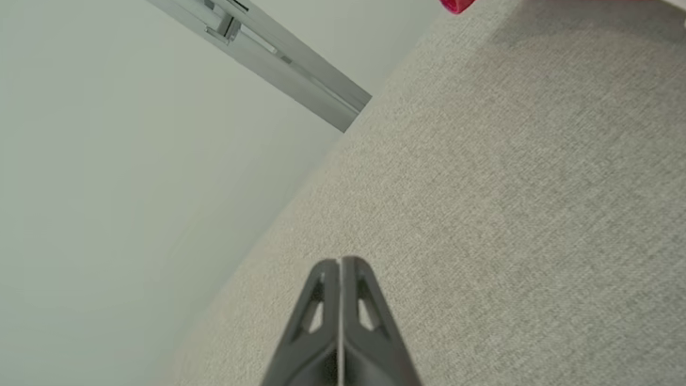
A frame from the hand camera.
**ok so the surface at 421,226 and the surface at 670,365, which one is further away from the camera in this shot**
The surface at 421,226

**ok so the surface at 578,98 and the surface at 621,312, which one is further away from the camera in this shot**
The surface at 578,98

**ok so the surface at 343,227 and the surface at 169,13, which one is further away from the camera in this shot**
The surface at 169,13

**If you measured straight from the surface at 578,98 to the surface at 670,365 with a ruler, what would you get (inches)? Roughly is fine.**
5 inches

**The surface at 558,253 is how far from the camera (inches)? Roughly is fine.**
7 inches

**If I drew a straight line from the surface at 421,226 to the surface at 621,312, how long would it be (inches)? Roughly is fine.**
5 inches

